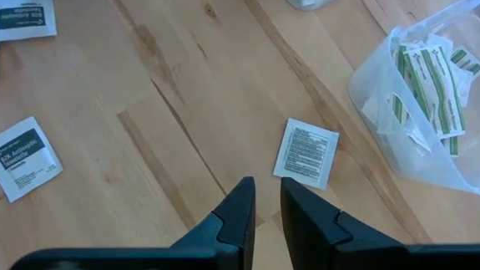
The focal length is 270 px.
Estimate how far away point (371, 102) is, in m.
0.243
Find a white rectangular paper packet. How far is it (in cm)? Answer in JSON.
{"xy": [305, 155], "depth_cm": 25.6}
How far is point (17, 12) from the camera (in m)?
0.244
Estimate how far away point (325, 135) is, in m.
0.261
